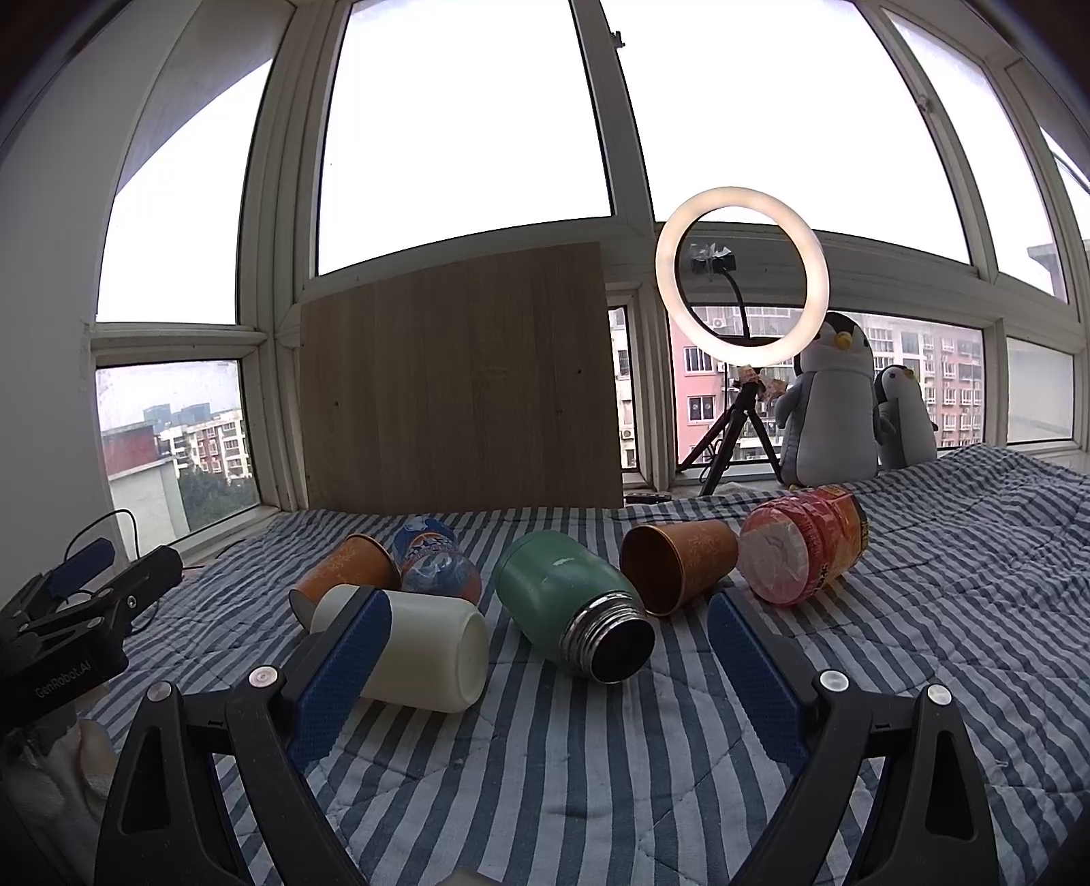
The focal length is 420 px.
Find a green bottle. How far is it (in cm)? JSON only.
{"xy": [569, 600], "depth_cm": 23.9}
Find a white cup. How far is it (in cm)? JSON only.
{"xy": [416, 648], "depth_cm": 21.0}
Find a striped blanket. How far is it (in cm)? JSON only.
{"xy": [614, 764], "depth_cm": 17.3}
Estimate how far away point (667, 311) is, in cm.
64.1
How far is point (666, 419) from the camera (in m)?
0.66
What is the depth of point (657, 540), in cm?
32.3
